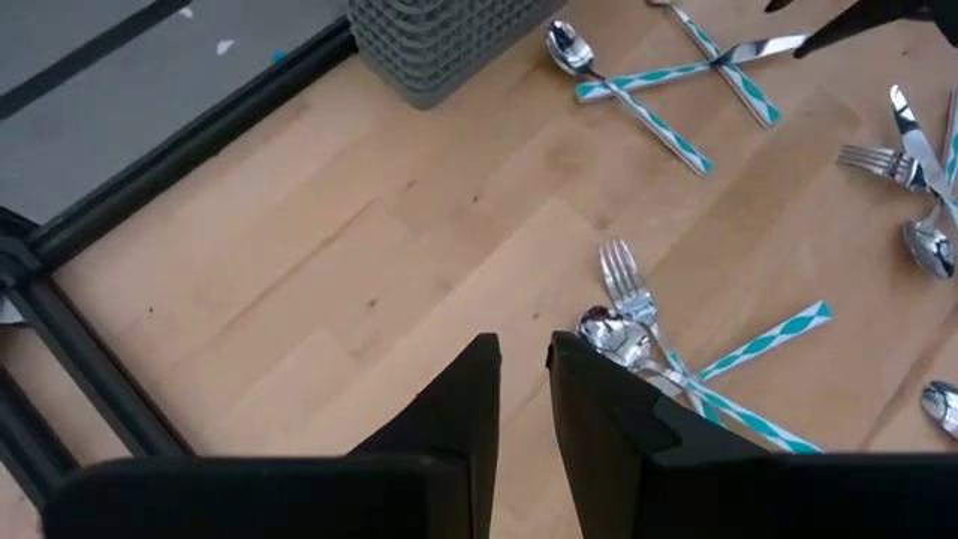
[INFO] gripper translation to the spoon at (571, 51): Right 2.4 inches, then up 3.6 inches, then forward 13.5 inches.
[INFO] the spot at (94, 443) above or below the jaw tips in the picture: Below.
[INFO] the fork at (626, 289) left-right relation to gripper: Right.
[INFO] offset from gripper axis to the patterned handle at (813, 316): Right 9.1 inches, then down 3.7 inches.
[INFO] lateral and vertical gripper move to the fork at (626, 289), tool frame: Right 3.7 inches, then down 3.0 inches.
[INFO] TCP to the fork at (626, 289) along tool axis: 9.2 inches.
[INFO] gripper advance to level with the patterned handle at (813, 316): 8.9 inches.
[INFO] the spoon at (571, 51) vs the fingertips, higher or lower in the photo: Higher.
